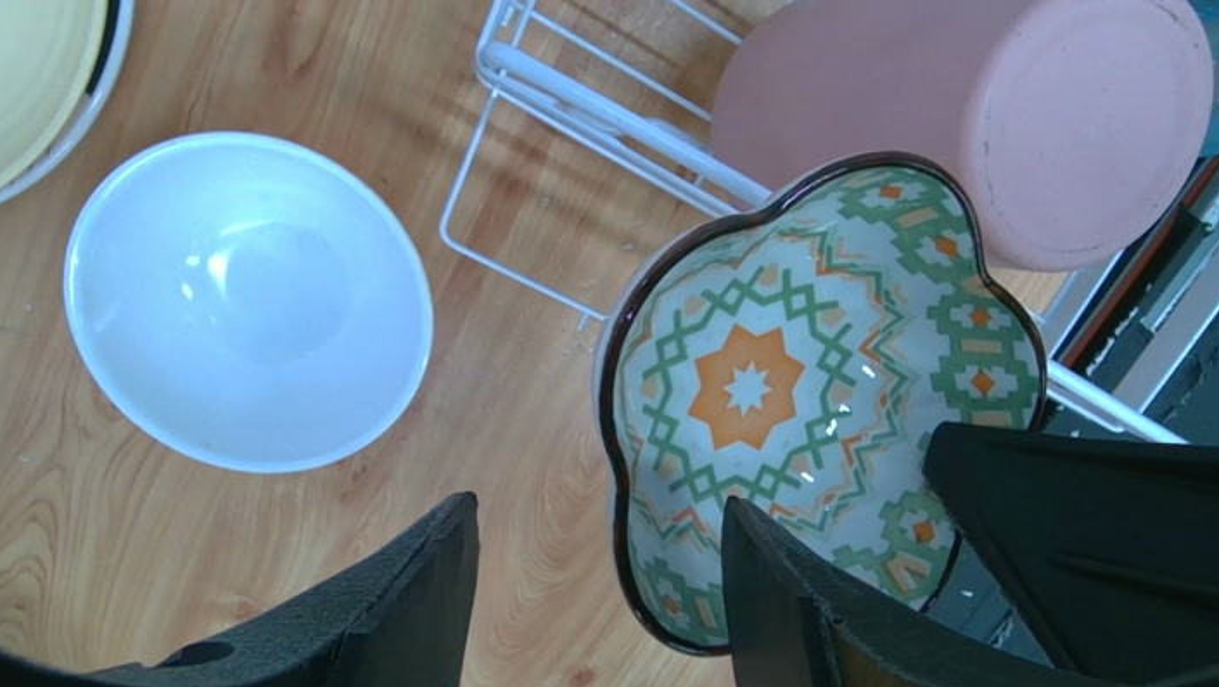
From this photo, how wide is the white bowl at pixel x=253, y=319?
a: 3.0 inches
b: 1.3 inches
c: 4.6 inches
d: 1.9 inches
=> c
